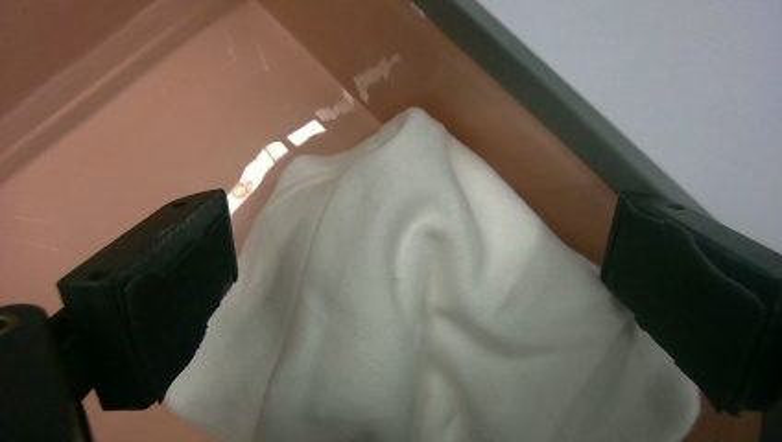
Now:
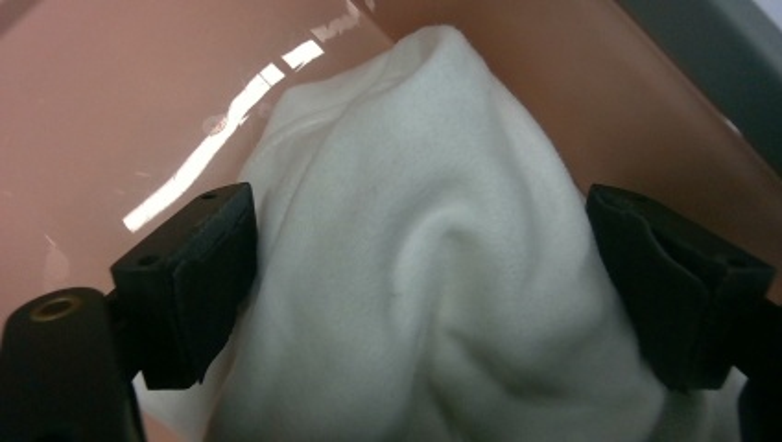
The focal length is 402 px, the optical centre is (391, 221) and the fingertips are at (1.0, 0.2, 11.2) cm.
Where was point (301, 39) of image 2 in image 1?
[306, 119]
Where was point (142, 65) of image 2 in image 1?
[177, 141]
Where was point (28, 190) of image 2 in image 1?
[74, 243]
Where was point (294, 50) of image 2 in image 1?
[300, 129]
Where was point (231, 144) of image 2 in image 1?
[248, 202]
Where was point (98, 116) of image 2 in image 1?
[139, 182]
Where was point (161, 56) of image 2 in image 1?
[192, 133]
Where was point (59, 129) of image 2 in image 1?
[106, 193]
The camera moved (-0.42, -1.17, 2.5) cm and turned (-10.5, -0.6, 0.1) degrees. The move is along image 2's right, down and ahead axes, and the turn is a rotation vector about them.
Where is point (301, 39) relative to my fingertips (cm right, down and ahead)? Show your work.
In image 1: (306, 119)
Lens distortion: small
With the camera's turn undone = (306, 119) rotated by (10.5, 0.6, -0.1) degrees = (305, 36)
Shift in x = 305 - 301 = 4 px, too small to triangulate
Depth by eye: about 15.1 cm
Right of the camera = (x - centre x) * depth / focal length = (301 - 391) * 15.1 / 402 = -3.4 cm
Down from the camera = (y - centre y) * depth / focal length = (39 - 221) * 15.1 / 402 = -6.8 cm
From the fingertips = (right, down, depth) - fingertips = (-3.4, -6.8, 15.1) - (1.0, 0.2, 11.2) = (-4.4, -7.0, 3.9) cm
Between the fingers? no
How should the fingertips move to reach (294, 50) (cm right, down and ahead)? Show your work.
In image 1: (300, 129)
Lens distortion: small
With the camera's turn undone = (300, 129) rotated by (10.5, 0.6, -0.1) degrees = (299, 48)
Shift in x = 299 - 294 = 5 px, too small to triangulate
Depth by eye: about 15.1 cm
Right of the camera = (x - centre x) * depth / focal length = (294 - 391) * 15.1 / 402 = -3.6 cm
Down from the camera = (y - centre y) * depth / focal length = (50 - 221) * 15.1 / 402 = -6.4 cm
From the fingertips = (right, down, depth) - fingertips = (-3.6, -6.4, 15.1) - (1.0, 0.2, 11.2) = (-4.6, -6.6, 3.9) cm
Between the fingers? no
